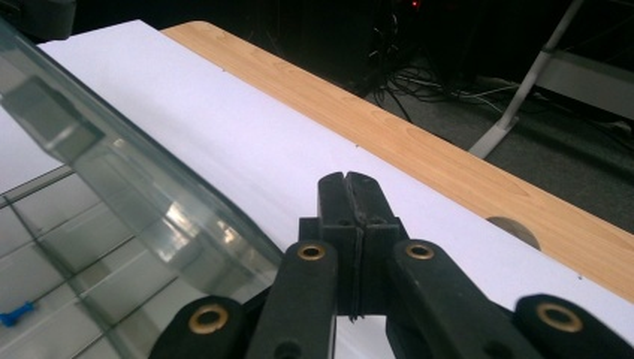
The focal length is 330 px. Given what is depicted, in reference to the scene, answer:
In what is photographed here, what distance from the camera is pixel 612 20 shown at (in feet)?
3.85

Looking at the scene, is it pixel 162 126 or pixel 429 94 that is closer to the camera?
pixel 162 126

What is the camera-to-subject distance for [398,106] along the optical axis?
1567mm

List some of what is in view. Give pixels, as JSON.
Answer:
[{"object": "lid", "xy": [112, 163]}]

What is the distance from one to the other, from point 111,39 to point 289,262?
0.49 m

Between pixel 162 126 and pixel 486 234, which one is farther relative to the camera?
pixel 162 126

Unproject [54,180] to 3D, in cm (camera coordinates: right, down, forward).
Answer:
(-17.2, 0.0, 21.2)

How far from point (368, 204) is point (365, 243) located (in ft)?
0.05

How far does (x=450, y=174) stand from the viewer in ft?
1.06

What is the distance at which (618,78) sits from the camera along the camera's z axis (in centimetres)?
114.4

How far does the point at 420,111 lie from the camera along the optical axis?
5.115 ft

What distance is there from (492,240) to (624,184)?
4.991 ft

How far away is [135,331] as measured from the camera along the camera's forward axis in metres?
0.18

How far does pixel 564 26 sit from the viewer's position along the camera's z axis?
111.0 cm

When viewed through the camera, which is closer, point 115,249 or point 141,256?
point 141,256

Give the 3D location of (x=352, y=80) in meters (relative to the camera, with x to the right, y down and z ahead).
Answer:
(0.171, -0.470, 1.517)

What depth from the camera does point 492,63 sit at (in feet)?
5.46

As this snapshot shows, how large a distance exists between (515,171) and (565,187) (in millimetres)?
190
